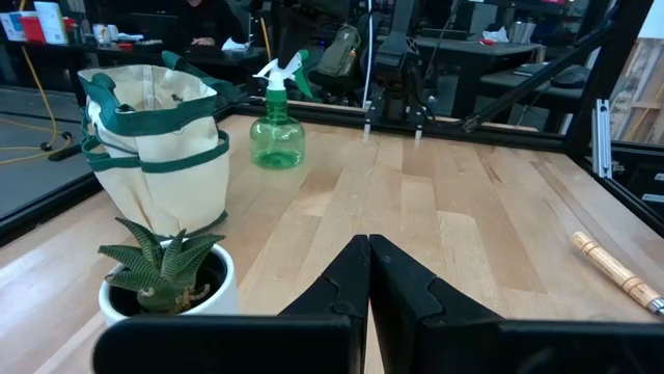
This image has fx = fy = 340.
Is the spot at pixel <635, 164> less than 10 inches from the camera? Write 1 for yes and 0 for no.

0

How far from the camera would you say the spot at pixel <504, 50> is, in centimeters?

Its depth is about 120.6 centimeters.

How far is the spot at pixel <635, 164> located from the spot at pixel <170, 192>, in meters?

They're about 0.854 meters apart.

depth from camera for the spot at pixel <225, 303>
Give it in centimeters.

Roughly 20.7 centimeters.

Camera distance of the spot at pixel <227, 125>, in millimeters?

Approximately 712 millimeters.

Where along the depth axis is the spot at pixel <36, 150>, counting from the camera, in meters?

About 2.626 meters from the camera.

